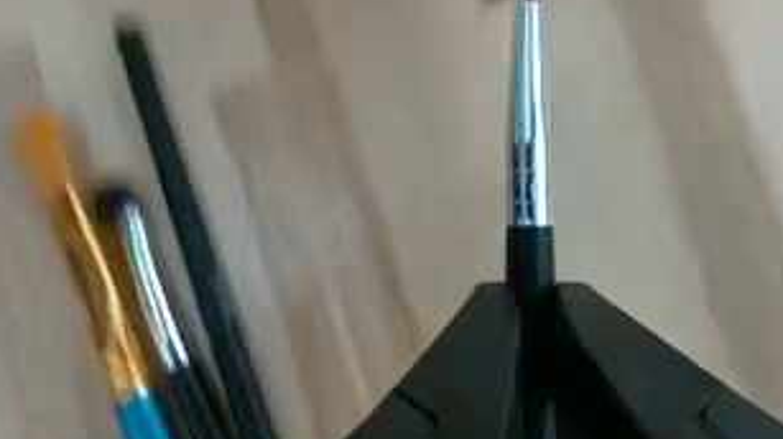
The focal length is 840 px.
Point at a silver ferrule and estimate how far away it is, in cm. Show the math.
Pixel: (131, 223)
Edges: (124, 205), (176, 368)
Span in pixels = √((176 − 124)² + (368 − 205)²) = 171 px
Physical span ≈ 3.2 cm
Depth = focal length × physical span ÷ span in pixels = 840 × 3.2 ÷ 171 = 15.7 cm
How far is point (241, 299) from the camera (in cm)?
15.8
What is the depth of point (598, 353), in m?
0.084
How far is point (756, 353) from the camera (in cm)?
16.0
